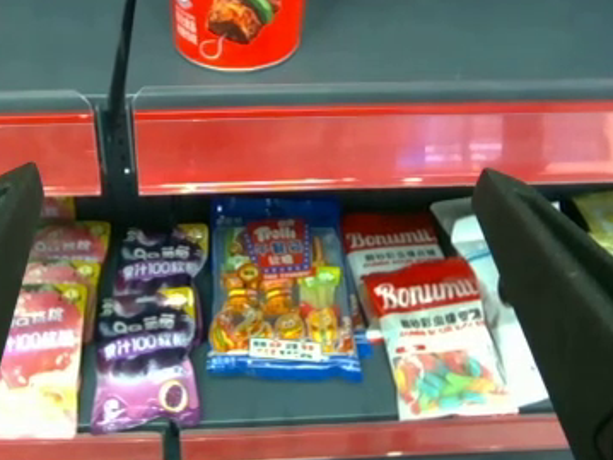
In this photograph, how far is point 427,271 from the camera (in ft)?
2.055

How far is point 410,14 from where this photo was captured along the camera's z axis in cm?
27.9

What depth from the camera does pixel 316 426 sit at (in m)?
0.523

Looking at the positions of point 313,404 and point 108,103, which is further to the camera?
point 313,404

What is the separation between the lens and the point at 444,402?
1.844ft

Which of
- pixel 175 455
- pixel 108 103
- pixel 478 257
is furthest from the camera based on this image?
pixel 478 257

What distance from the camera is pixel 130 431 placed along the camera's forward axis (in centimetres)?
47.4

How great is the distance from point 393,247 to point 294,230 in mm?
114

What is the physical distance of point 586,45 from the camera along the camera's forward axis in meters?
0.279

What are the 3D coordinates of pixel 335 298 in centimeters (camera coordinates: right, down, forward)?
(2.7, 7.1, 59.3)

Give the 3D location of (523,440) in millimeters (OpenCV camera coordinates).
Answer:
(202, 199, 571)

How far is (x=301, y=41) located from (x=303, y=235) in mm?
383

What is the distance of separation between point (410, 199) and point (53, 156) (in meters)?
0.561

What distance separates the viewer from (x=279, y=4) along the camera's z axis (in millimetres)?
220

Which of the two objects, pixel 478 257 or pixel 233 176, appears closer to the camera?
pixel 233 176

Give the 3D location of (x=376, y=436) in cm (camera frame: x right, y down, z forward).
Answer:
(6.2, 19.1, 53.8)

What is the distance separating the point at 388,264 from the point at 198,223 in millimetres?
220

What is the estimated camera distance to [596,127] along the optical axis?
0.262 meters

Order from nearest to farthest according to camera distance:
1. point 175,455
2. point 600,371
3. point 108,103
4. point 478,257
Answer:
point 600,371, point 108,103, point 175,455, point 478,257

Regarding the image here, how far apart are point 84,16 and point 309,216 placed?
41.6cm

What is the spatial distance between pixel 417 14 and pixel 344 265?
372 millimetres

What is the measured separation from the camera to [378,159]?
0.248 m
